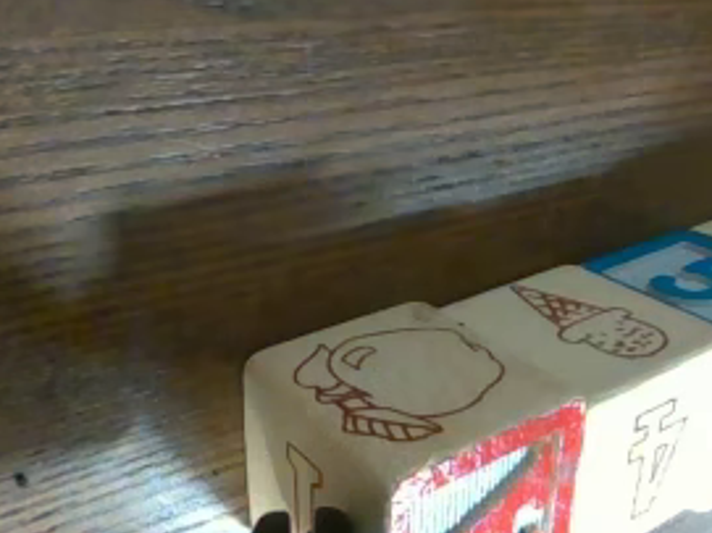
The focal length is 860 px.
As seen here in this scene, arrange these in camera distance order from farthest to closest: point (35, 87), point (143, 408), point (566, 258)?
point (566, 258) > point (143, 408) > point (35, 87)

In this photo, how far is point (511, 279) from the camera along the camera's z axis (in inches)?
5.31

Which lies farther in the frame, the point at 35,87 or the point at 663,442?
the point at 663,442

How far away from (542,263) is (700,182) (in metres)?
0.04

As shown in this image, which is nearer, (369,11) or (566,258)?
(369,11)

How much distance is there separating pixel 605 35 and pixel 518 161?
0.02 m

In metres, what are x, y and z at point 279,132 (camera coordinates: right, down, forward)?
(-0.009, -0.016, 0.101)

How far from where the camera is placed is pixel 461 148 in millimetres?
119

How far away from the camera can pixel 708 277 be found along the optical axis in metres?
0.14

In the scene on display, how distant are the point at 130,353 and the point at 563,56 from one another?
0.07m

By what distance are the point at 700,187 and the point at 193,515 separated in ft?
0.35

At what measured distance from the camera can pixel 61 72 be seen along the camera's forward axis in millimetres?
83

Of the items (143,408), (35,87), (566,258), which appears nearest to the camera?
(35,87)

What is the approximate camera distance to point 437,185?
11.9 cm

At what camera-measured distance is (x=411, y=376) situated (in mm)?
106

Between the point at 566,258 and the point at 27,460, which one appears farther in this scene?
the point at 566,258

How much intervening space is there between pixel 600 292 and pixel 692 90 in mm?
42

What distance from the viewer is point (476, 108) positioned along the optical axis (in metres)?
0.12

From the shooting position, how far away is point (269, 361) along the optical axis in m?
0.11

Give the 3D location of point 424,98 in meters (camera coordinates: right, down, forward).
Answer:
(0.009, -0.022, 0.112)

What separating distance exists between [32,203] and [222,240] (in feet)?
0.08

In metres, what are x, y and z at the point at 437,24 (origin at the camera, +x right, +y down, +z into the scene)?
(0.010, -0.031, 0.109)

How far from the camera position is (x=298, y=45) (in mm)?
98
